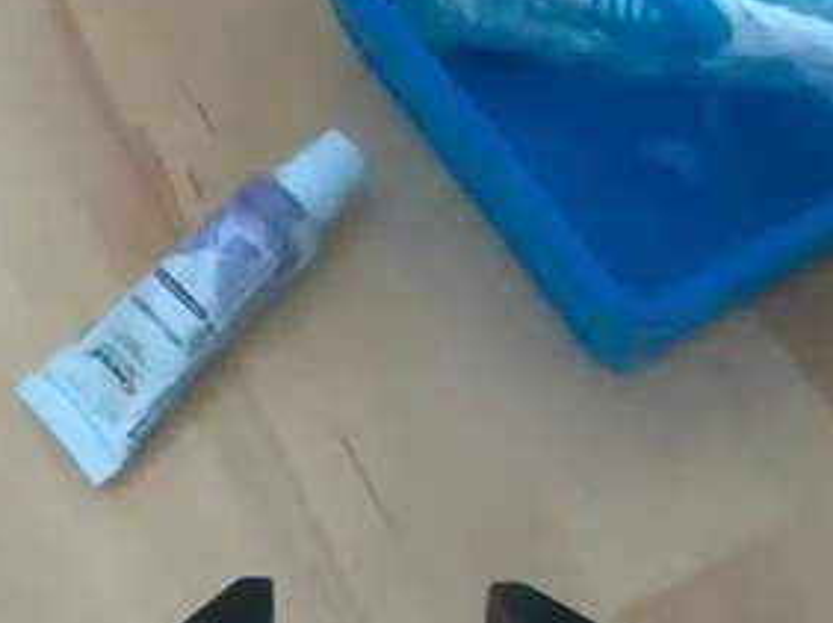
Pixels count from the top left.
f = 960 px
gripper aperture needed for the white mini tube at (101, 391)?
2.5 cm.
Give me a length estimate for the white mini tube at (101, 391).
9.9 cm.
